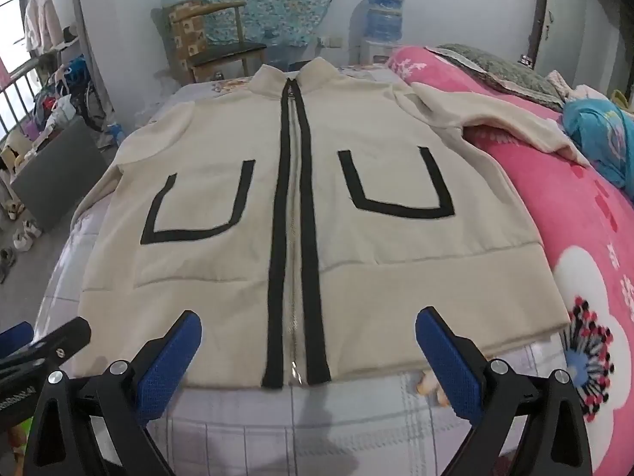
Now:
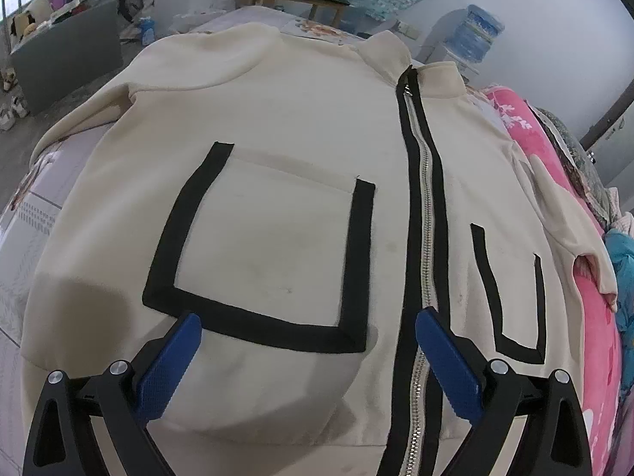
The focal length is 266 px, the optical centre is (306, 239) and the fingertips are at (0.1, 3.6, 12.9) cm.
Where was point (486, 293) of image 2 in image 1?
[346, 183]
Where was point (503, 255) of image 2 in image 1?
[376, 159]
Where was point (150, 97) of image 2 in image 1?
[132, 167]
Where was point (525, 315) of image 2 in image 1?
[409, 187]
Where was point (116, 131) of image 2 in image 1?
[119, 190]
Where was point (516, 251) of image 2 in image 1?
[394, 151]
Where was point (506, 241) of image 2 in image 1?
[380, 149]
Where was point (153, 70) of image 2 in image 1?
[129, 153]
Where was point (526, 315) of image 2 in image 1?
[410, 187]
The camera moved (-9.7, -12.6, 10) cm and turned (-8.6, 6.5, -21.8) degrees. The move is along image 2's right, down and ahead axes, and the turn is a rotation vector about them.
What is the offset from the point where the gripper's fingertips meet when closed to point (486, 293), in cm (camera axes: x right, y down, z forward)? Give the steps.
Match in image 1: (346, 183)
Lens distortion: too large to triangulate
Estimated depth ≈ 16.3 cm
Right of the camera ≈ 13.5 cm
Down from the camera ≈ 4.1 cm
From the fingertips = (right, down, depth) − fingertips = (13.5, 4.1, 16.3) − (0.1, 3.6, 12.9) = (13.4, 0.5, 3.4) cm
Between the fingers? no
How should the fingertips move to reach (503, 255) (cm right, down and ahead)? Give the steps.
Match in image 1: (376, 159)
Lens distortion: too large to triangulate
Estimated depth ≈ 18.9 cm
Right of the camera ≈ 17.6 cm
Down from the camera ≈ 1.5 cm
From the fingertips = (right, down, depth) − fingertips = (17.6, 1.5, 18.9) − (0.1, 3.6, 12.9) = (17.5, -2.1, 6.0) cm
Between the fingers? no
